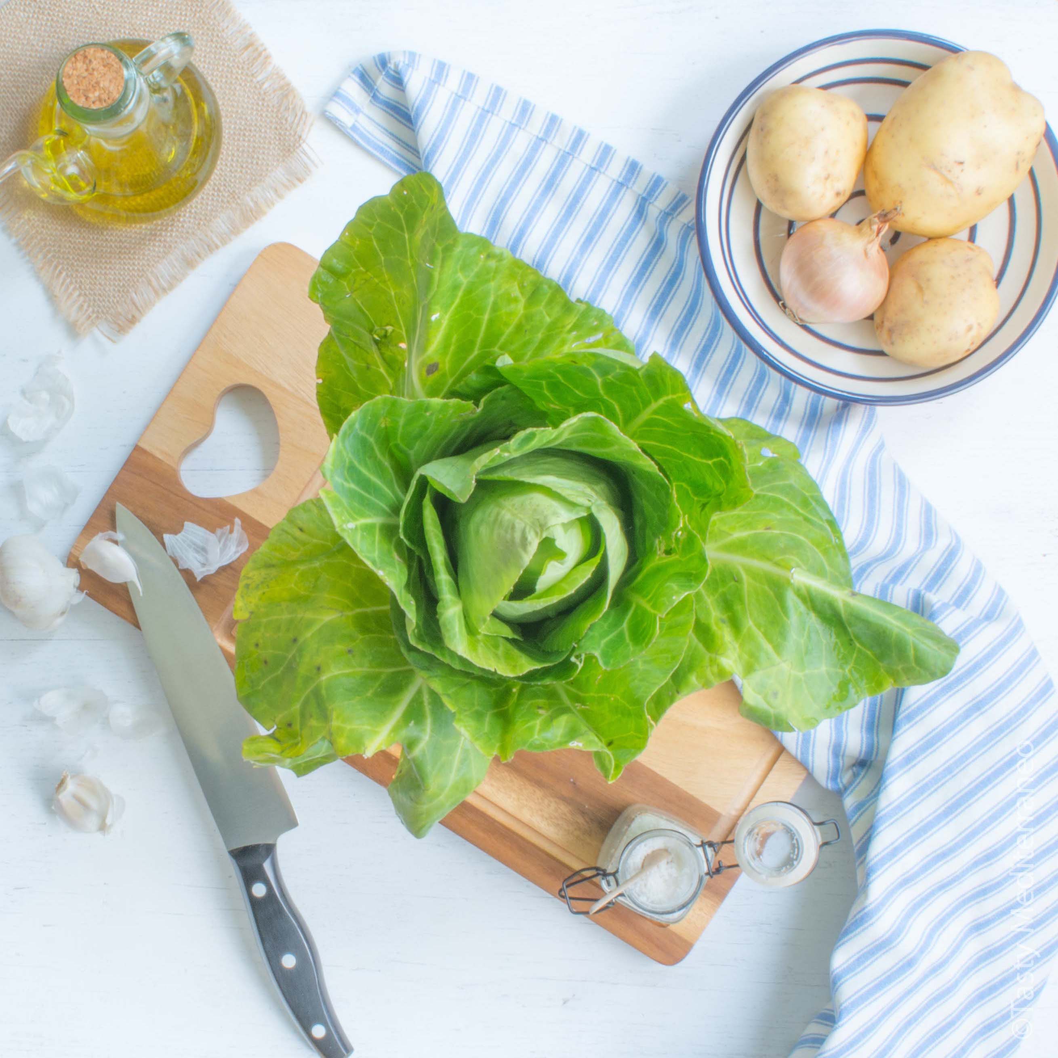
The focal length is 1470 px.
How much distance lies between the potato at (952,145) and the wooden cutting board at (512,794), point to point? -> Looks like 42.4 cm.
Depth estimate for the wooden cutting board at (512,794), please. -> That's 82.1 cm.
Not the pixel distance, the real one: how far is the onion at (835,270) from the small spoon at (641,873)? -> I'd say 33.6 cm.
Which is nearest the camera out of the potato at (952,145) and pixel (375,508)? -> Should be pixel (375,508).
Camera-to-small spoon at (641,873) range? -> Close to 76.2 cm.
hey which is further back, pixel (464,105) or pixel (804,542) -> Pixel (464,105) is the farther one.
